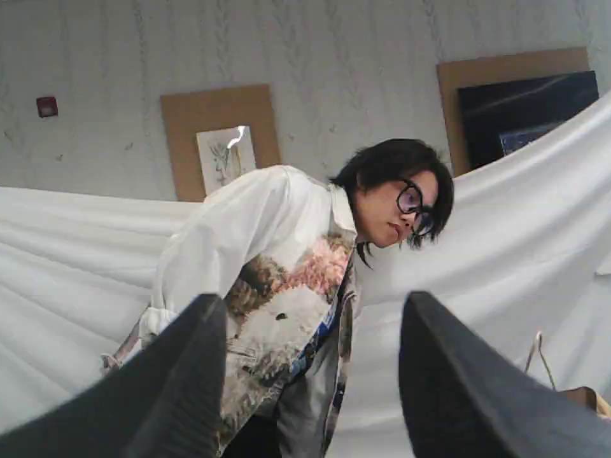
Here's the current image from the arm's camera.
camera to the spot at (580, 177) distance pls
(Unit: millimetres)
1504 mm

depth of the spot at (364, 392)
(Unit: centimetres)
140.7 cm

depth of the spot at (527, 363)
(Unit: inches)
62.0 in

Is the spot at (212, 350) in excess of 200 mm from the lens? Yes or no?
no

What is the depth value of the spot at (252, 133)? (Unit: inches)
118.0 in

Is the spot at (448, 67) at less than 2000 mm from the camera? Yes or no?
no

